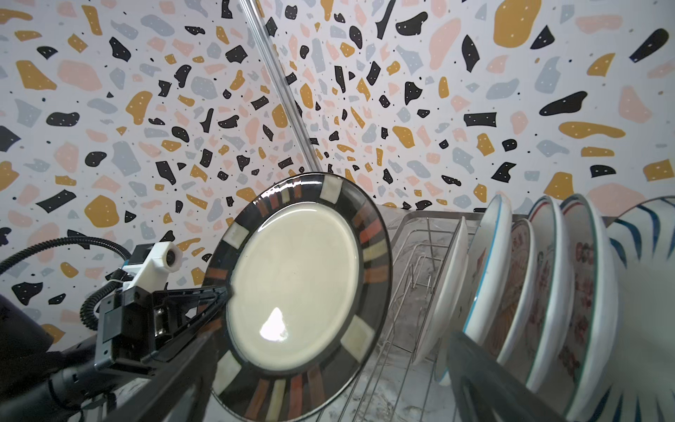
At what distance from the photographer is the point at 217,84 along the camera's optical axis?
64.1 centimetres

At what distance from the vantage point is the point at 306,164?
844 mm

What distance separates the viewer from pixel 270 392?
7.43 inches

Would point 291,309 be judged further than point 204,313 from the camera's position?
No

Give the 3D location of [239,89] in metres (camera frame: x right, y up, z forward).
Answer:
(-0.265, 0.322, 0.678)

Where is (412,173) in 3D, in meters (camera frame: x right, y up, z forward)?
(0.202, 0.083, 0.596)

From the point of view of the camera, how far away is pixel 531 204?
1.454ft

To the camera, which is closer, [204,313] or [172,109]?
[204,313]

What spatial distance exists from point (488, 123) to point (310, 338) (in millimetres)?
447

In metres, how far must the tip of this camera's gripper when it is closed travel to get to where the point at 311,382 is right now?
0.11

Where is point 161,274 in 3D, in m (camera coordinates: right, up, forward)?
(-0.216, -0.078, 0.299)

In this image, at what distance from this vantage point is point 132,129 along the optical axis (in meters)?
0.55

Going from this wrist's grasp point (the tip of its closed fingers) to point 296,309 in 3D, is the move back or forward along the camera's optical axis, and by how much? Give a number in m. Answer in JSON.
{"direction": "forward", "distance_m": 0.134}

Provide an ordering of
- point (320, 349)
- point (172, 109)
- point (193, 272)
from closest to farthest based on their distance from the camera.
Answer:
point (320, 349), point (172, 109), point (193, 272)

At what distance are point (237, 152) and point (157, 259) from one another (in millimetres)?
465

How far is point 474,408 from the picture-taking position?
0.259 ft

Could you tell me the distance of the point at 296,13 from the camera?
0.58 m

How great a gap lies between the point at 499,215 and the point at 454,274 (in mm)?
65

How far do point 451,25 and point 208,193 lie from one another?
0.65 metres

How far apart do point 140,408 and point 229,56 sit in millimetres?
772

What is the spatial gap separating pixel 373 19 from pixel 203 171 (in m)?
0.53

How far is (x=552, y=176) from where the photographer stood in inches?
15.65

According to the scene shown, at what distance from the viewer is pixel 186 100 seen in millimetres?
603

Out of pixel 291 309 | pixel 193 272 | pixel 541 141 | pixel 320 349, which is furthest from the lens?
pixel 193 272

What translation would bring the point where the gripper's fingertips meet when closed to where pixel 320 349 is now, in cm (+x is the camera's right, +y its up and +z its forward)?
(-0.8, -5.6, 9.7)

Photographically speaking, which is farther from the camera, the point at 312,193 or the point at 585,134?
the point at 585,134

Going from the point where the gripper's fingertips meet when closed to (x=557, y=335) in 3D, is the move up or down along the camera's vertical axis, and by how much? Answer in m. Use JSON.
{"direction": "down", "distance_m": 0.031}
